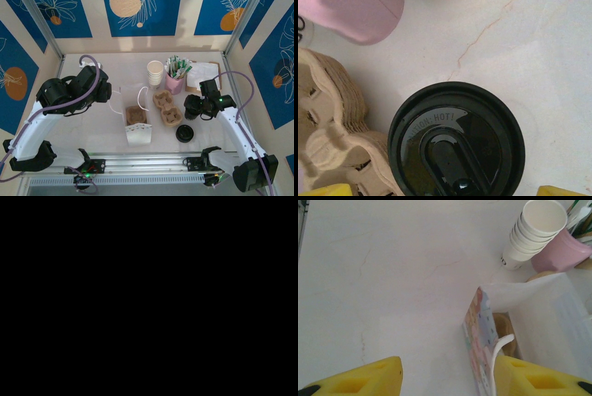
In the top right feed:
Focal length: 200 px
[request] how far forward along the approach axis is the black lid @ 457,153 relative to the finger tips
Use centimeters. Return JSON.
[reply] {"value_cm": 2.3}
